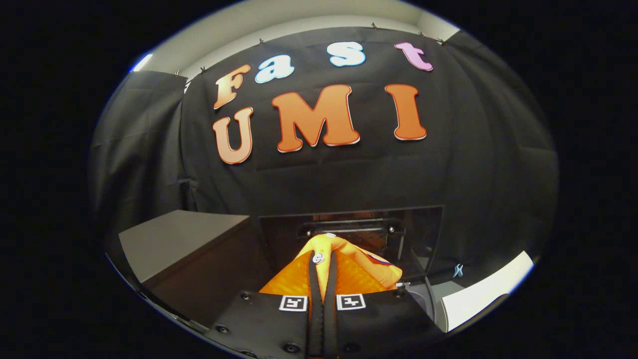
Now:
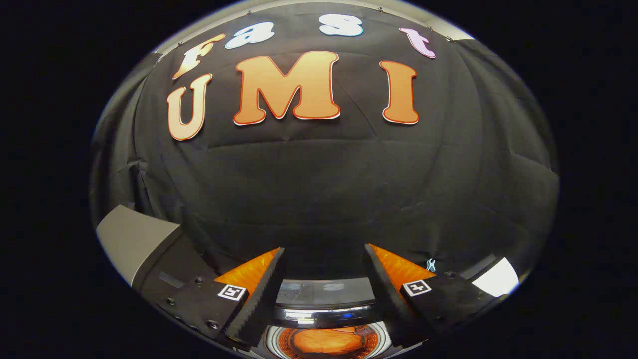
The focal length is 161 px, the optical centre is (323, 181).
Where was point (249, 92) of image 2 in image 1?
[287, 125]
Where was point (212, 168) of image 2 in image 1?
[259, 187]
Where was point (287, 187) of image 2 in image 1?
[324, 201]
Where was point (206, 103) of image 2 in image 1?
[251, 133]
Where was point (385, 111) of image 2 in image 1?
[396, 131]
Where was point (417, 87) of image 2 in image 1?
[421, 103]
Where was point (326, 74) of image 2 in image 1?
[344, 106]
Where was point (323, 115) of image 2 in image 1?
[346, 141]
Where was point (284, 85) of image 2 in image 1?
[314, 118]
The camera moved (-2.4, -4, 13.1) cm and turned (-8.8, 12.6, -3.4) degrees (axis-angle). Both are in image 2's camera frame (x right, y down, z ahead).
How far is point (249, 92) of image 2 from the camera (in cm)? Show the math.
Same point in image 1: (287, 125)
Lens distortion: too large to triangulate
Estimated depth: about 45.2 cm
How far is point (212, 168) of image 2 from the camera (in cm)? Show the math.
Same point in image 1: (259, 187)
Lens distortion: too large to triangulate
Estimated depth: about 54.9 cm
